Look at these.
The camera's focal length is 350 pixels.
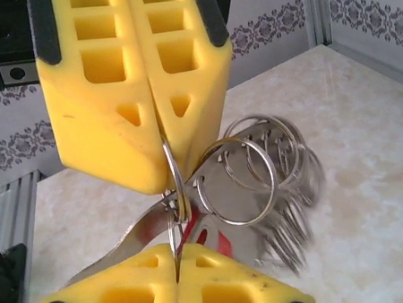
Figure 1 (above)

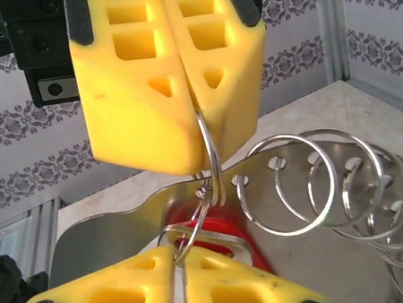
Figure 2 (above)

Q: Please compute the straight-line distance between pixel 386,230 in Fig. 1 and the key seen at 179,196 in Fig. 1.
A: ~17.0 in
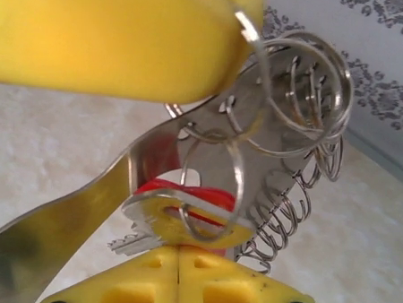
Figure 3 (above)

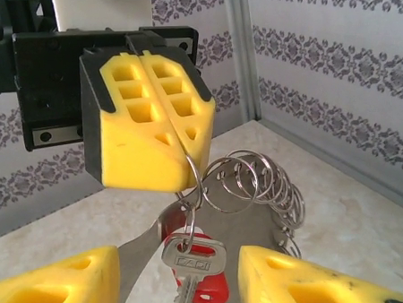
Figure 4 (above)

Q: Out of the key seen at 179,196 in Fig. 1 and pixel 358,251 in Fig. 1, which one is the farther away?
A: pixel 358,251 in Fig. 1
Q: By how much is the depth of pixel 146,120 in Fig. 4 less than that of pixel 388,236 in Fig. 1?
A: 11.7 in
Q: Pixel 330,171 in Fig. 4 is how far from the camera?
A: ~28.4 in
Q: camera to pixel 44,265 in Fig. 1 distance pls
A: ~22.5 in
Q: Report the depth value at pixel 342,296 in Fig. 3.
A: ~17.1 in
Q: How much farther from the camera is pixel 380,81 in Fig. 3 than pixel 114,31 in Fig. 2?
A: 17.7 in
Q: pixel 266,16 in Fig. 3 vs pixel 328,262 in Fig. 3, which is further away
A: pixel 266,16 in Fig. 3
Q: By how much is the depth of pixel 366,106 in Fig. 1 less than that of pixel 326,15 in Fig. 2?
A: 6.5 in
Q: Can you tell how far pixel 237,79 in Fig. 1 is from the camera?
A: ~32.9 in
